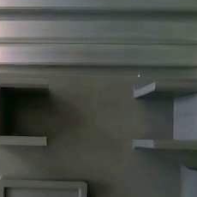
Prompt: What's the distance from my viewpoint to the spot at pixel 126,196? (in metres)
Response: Depth: 0.235 metres.

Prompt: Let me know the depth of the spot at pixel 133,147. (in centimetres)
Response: I'd estimate 23.8 centimetres.

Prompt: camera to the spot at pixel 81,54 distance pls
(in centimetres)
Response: Depth: 24.6 centimetres.

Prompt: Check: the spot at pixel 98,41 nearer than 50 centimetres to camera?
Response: yes

